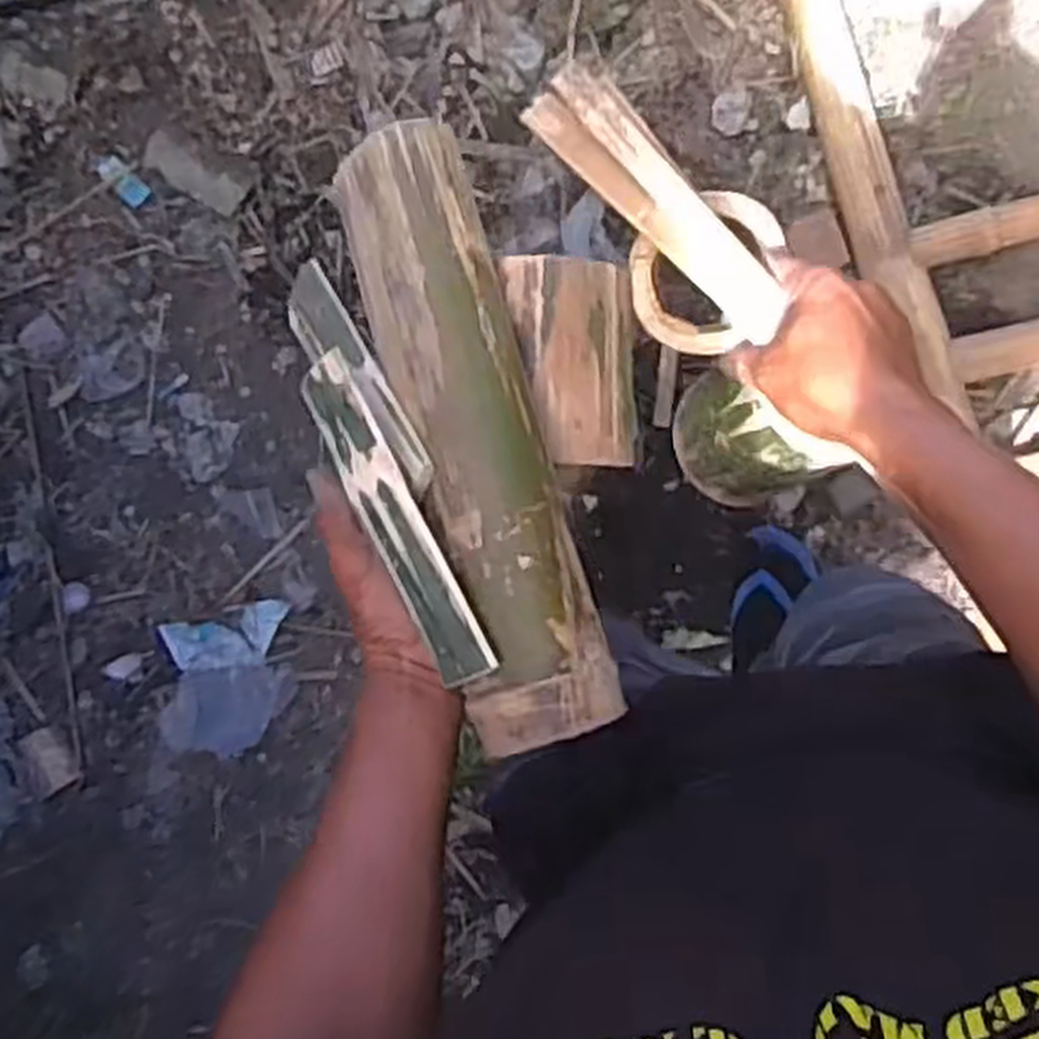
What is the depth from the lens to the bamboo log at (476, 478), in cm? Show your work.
Edge pixels: (372, 133), (555, 740)
Physical size parallel to the image plane: about 31.5 cm
Size in pixels = sqrt((555 - 372)^2 + (740 - 133)^2) = 634 px
Focal length: about 1090 px
Depth = focal length * physical size / size in pixels = 1090 * 31.5 / 634 = 54.2 cm
